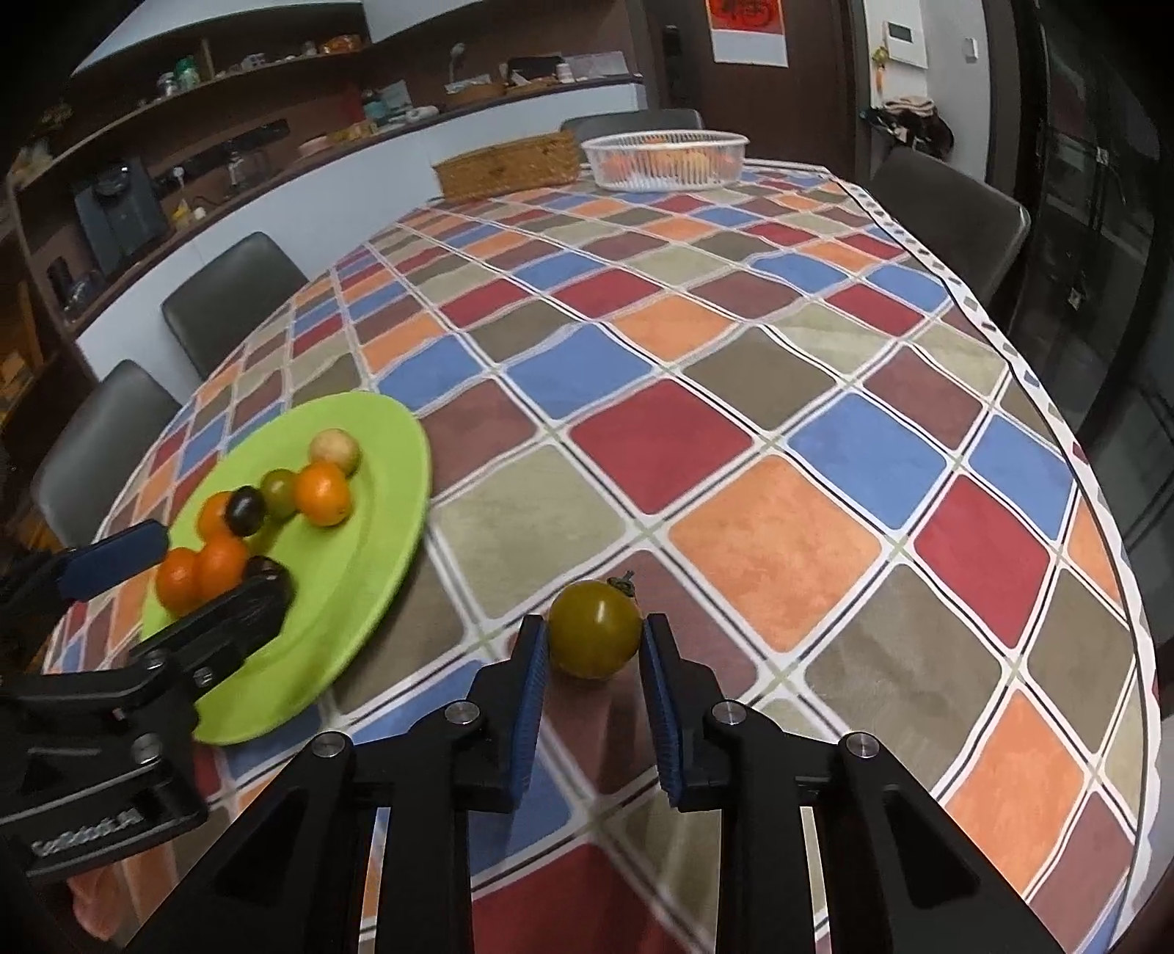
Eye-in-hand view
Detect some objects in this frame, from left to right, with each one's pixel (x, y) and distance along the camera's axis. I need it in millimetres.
1. orange cherry tomato: [210, 524]; 192 mm
2. orange cherry tomato: [322, 493]; 187 mm
3. beige round fruit: [337, 447]; 207 mm
4. green plate: [346, 576]; 175 mm
5. brown wicker basket: [548, 159]; 612 mm
6. gray chair: [583, 128]; 829 mm
7. beige round fruit: [595, 626]; 116 mm
8. white plastic basket: [665, 160]; 493 mm

